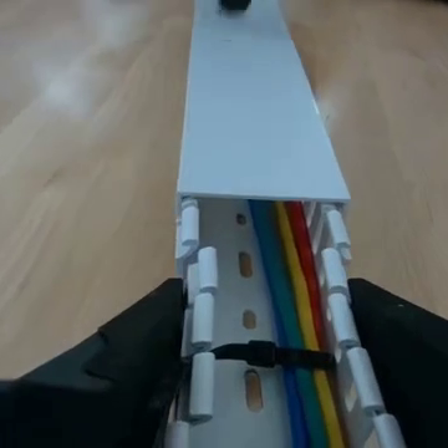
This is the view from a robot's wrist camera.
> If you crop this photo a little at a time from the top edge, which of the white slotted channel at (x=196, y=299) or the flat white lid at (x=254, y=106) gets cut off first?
the flat white lid
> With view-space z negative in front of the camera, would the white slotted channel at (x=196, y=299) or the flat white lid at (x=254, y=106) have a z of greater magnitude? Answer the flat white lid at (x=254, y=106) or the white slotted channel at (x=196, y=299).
the flat white lid
